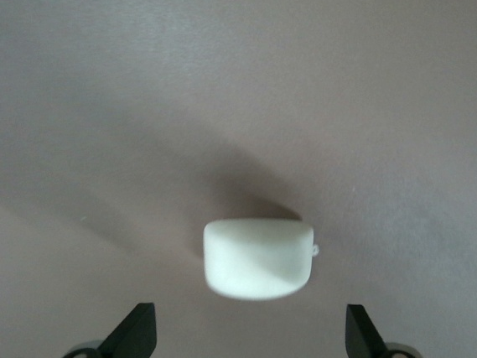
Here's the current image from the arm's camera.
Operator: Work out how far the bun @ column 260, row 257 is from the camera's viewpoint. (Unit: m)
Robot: around 0.175 metres
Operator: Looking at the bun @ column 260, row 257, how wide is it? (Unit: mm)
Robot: around 62 millimetres
